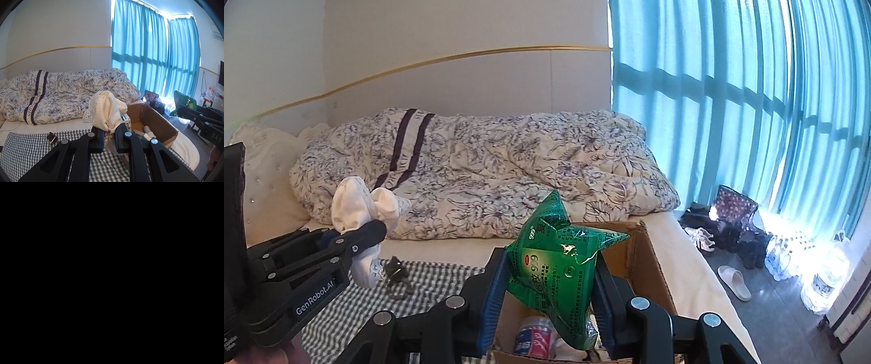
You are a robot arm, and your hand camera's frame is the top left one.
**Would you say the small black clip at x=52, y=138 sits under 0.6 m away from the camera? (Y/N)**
Y

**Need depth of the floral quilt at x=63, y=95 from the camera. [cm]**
73.4 cm

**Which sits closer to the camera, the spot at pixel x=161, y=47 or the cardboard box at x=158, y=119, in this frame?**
The cardboard box at x=158, y=119

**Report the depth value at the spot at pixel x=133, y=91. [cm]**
71.8 cm

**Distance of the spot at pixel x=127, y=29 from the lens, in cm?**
119.9 cm

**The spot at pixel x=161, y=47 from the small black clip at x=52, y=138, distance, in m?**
2.416 m

